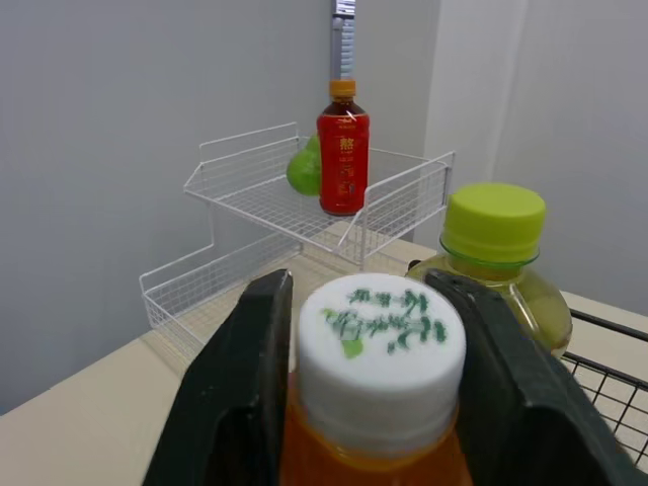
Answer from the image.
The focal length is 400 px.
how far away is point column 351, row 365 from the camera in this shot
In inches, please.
Roughly 2.5 inches
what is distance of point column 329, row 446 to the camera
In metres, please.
Roughly 0.066 metres
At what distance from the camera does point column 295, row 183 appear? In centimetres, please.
Roughly 42.6 centimetres
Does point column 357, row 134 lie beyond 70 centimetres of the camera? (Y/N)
N
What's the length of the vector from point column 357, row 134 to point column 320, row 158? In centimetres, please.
Roughly 4.6 centimetres
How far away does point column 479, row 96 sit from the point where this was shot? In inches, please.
Roughly 31.1 inches
